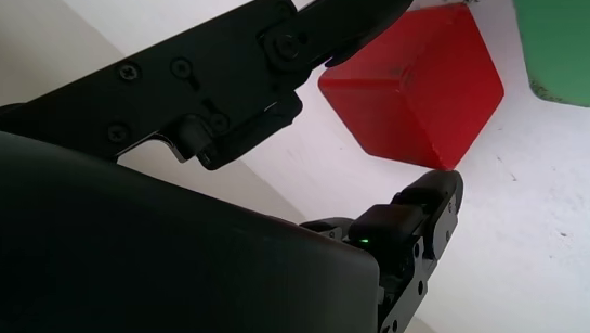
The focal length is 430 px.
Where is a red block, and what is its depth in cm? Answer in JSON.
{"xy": [421, 91], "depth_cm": 14.9}
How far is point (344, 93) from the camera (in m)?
0.166
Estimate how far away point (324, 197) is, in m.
0.542
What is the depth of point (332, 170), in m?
0.432
